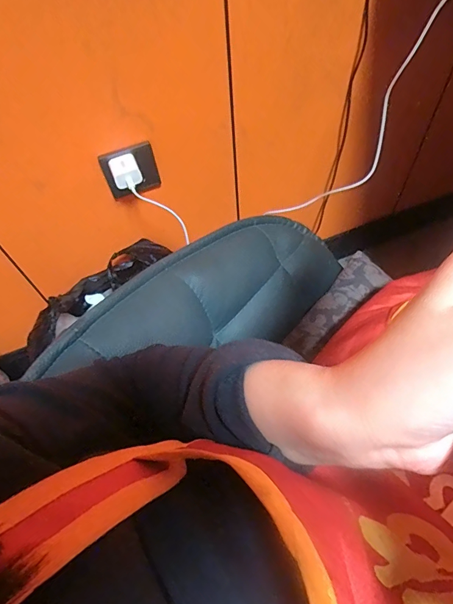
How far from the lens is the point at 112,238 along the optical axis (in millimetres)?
841

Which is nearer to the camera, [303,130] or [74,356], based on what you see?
[74,356]

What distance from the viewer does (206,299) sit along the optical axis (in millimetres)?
407

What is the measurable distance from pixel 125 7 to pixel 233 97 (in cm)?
19.4

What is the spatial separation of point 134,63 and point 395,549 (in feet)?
1.894

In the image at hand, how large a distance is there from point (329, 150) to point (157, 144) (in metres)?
0.319

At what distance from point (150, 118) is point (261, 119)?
0.181 m

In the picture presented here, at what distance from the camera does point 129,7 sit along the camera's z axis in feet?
1.541

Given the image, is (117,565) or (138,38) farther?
(138,38)

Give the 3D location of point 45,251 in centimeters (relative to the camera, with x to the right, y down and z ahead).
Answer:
(-35.7, -9.9, 80.3)

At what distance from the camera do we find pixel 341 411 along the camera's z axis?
152 mm

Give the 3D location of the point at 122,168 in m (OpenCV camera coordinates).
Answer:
(-0.152, -0.193, 0.594)

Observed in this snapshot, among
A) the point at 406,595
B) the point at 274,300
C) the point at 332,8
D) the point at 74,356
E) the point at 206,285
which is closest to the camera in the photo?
the point at 406,595

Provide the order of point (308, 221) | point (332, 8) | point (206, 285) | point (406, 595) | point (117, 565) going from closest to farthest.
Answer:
point (117, 565), point (406, 595), point (206, 285), point (332, 8), point (308, 221)

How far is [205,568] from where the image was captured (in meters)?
0.133

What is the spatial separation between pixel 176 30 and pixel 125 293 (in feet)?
1.215

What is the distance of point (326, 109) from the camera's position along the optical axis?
27.30 inches

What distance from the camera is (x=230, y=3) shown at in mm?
502

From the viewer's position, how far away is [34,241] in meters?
0.772

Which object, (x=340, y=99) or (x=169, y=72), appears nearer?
(x=169, y=72)

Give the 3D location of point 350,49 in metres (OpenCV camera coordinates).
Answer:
(0.187, -0.380, 0.619)

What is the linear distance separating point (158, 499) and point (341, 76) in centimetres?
69.4

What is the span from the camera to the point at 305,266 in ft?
1.670
